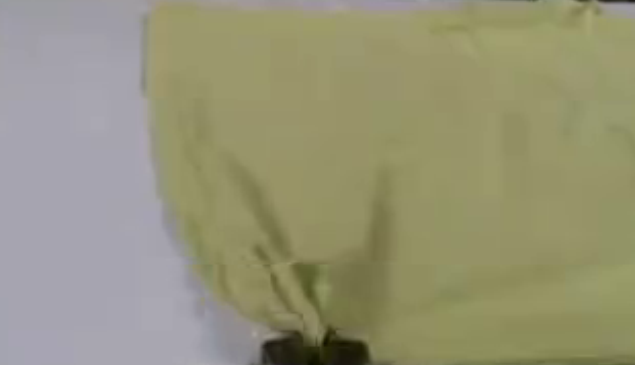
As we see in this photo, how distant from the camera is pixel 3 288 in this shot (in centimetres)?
23.2

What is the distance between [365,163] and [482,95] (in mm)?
131

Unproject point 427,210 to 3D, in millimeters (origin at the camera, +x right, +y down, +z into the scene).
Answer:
(49, 13, 313)

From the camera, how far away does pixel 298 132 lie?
14.18 inches

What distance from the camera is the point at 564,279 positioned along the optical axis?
0.281 meters

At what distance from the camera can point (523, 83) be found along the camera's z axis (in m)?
0.459

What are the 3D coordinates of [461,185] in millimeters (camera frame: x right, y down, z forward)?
(70, 2, 336)

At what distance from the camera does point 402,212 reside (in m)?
0.310

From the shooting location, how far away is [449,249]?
29.0cm

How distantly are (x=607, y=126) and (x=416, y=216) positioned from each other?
17.4cm

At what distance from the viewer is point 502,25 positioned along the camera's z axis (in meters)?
0.562

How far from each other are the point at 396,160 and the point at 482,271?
0.289 feet

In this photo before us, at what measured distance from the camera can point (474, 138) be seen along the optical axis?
1.255 ft

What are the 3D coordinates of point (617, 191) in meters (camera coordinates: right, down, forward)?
(0.150, 0.005, 0.349)

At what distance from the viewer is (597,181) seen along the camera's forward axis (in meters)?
0.357
